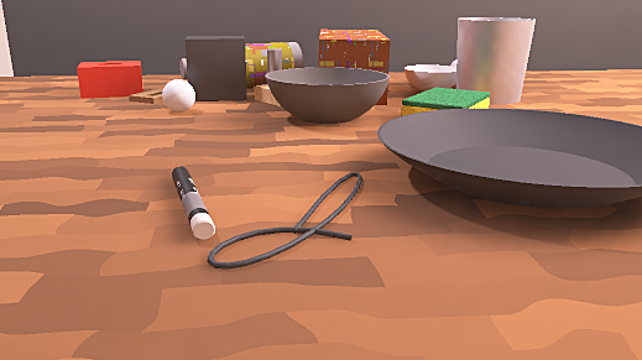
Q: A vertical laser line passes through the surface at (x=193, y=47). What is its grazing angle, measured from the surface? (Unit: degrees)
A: 0
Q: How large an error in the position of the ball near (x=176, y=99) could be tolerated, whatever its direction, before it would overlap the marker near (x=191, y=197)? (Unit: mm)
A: 239
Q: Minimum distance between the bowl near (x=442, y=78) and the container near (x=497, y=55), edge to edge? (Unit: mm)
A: 9
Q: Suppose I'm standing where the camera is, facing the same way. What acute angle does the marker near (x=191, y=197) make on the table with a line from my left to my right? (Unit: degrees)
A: 70
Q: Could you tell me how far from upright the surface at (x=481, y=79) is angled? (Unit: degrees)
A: 4
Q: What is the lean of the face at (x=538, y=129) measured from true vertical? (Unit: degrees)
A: 57
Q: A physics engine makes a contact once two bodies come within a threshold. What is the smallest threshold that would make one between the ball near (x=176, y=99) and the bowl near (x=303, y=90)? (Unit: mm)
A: 97
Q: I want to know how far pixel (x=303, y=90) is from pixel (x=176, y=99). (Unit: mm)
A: 174
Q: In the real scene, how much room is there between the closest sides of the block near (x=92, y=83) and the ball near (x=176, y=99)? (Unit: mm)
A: 115
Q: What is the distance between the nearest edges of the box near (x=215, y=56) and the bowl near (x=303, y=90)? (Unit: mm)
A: 81
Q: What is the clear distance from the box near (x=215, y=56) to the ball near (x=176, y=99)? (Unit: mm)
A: 47
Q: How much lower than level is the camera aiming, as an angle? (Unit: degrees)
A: 18
